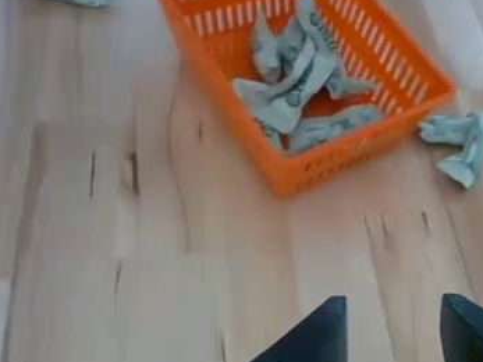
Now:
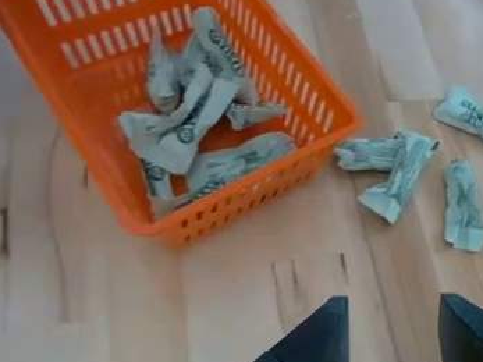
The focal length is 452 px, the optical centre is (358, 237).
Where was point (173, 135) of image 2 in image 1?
[282, 99]
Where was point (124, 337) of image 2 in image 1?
[241, 269]
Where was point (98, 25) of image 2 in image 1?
[215, 3]
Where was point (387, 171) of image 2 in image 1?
[460, 145]
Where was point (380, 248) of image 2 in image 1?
[456, 209]
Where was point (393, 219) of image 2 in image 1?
[468, 184]
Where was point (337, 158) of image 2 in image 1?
[419, 129]
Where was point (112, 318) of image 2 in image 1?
[230, 252]
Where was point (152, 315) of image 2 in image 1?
[264, 252]
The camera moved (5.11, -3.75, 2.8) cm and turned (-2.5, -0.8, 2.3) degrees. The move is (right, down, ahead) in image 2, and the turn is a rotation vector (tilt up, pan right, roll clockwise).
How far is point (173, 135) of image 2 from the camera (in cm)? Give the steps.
In image 1: (282, 99)
Lens distortion: small
Corrected for the turn = (282, 99) rotated by (2.5, 0.8, -2.3) degrees = (282, 81)
Shift in x = 282 - 173 = 109 px
Pixels from centre = 282 - 358 = -76 px
Depth = (focal length × move right - pixels from centre × move ahead) / shift = (452 × 5.11 - (-76) × 2.8) / 109 = (2309.72 - (-212.8)) / 109 = 2522.52 / 109 = 23.1 cm
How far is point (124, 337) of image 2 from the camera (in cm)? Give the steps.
In image 1: (241, 269)
Lens distortion: small
Corrected for the turn = (241, 269) rotated by (2.5, 0.8, -2.3) degrees = (249, 254)
Shift in x = 249 - 124 = 125 px
Pixels from centre = 249 - 358 = -109 px
Depth = (focal length × move right - pixels from centre × move ahead) / shift = (452 × 5.11 - (-109) × 2.8) / 125 = (2309.72 - (-305.2)) / 125 = 2614.92 / 125 = 20.9 cm
